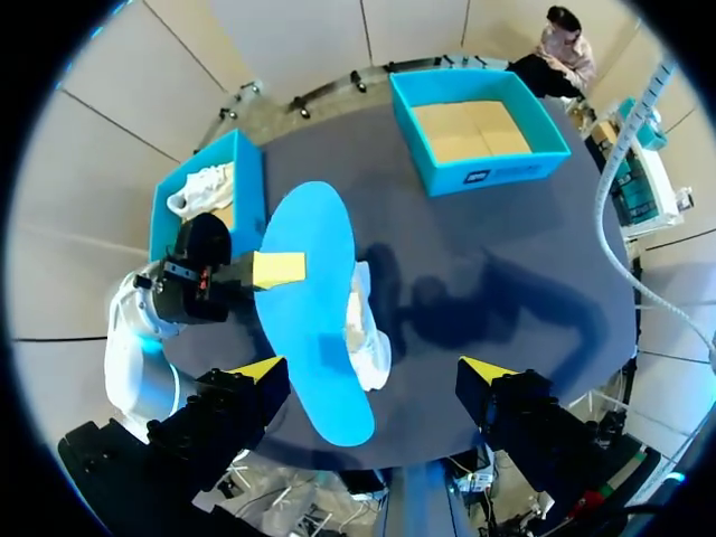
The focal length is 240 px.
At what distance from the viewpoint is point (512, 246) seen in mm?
489

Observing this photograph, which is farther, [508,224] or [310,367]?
[508,224]

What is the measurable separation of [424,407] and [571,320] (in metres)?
0.444

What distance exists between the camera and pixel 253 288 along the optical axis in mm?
165

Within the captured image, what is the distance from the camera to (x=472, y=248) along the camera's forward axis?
50.0 centimetres

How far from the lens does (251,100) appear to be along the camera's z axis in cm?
156.9

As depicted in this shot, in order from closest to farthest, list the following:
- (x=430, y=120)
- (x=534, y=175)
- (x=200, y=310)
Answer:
(x=200, y=310) → (x=534, y=175) → (x=430, y=120)

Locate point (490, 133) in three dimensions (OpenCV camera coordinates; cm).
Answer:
(32.5, -39.5, 51.3)

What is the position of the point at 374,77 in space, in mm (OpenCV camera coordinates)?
(1, -1632, 1443)

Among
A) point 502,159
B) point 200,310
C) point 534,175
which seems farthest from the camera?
point 534,175

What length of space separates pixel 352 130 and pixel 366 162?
123 mm

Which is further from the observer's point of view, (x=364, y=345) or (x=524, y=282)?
(x=524, y=282)

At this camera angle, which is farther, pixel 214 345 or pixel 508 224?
pixel 214 345

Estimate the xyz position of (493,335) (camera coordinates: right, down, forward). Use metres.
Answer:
(0.273, 0.137, 0.477)

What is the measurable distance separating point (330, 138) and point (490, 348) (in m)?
0.675

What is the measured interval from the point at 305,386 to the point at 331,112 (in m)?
1.843

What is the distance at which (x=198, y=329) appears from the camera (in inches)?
22.22

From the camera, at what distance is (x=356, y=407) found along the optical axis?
7.25 inches

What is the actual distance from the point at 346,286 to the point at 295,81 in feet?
6.015

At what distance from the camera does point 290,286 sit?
17.6 cm

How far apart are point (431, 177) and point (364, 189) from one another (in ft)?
0.564

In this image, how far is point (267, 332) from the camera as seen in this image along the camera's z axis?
0.175 meters

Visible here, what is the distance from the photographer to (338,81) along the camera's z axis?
4.840 feet
